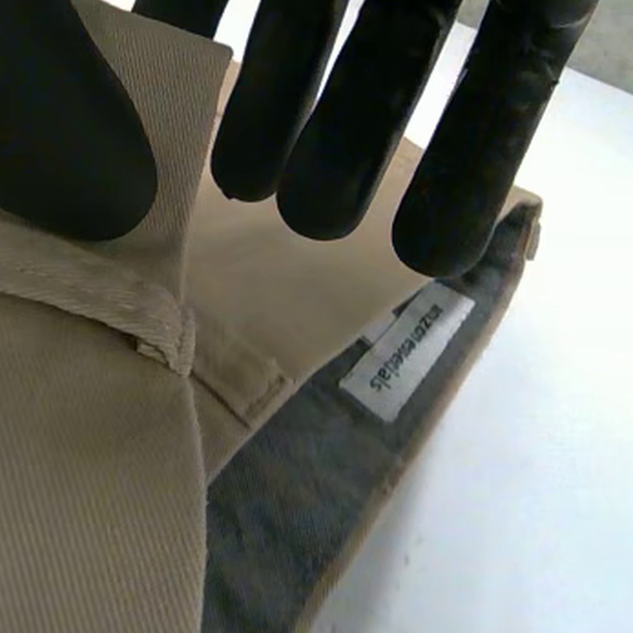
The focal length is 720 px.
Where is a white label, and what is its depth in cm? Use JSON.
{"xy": [405, 352], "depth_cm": 21.8}
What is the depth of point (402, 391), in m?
0.205
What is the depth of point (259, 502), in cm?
16.5
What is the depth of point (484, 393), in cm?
21.5
